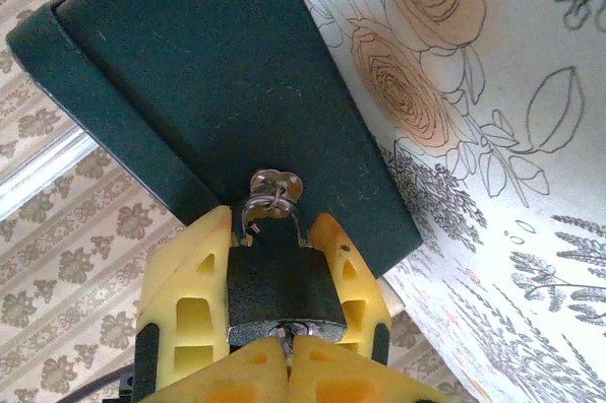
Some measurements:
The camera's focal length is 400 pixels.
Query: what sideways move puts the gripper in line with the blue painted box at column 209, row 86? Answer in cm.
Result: 2.3 cm left
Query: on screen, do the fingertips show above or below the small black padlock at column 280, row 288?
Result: below
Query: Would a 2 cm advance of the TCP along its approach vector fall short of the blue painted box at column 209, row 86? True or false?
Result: true
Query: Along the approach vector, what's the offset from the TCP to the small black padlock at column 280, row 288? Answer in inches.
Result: 0.7 in
